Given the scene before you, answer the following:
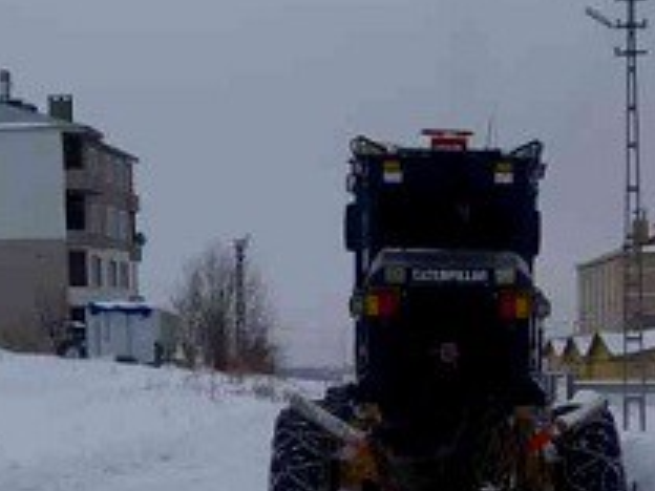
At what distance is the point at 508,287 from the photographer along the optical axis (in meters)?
12.3

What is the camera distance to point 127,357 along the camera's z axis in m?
76.7

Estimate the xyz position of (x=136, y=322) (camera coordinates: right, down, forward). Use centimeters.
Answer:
(-834, 343, 7665)

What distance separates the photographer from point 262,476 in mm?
22207

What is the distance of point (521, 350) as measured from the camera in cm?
1235

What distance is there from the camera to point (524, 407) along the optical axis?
12.2 m

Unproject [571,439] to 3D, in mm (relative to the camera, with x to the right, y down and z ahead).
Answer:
(1769, 1411, 12240)

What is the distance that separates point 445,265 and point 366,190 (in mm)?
1146

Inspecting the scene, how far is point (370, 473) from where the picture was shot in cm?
1225

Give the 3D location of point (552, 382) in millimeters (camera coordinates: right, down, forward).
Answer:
(1846, 1128, 13868)

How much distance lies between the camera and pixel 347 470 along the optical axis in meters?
12.3

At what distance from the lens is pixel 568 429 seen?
40.0ft

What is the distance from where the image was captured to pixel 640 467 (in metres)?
19.6
